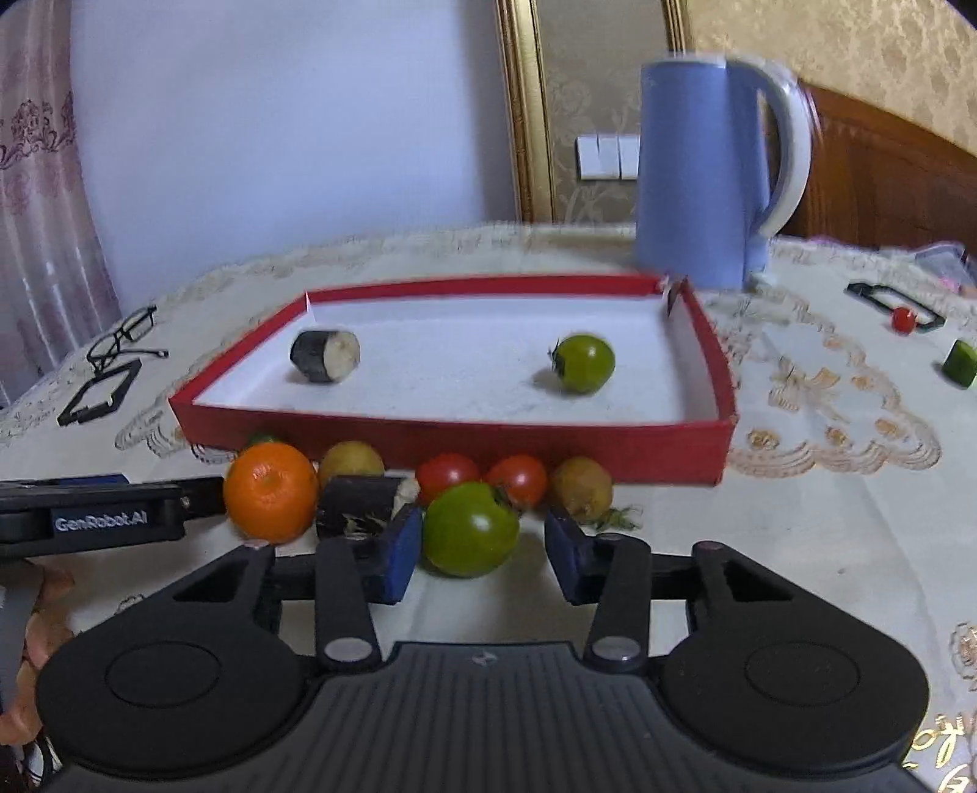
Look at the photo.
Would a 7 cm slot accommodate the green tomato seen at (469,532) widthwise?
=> yep
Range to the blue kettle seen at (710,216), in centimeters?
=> 35.6 cm
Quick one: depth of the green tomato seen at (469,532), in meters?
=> 0.147 m
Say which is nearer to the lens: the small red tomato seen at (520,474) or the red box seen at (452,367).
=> the small red tomato
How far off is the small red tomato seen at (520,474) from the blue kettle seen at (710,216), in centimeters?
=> 33.1 cm
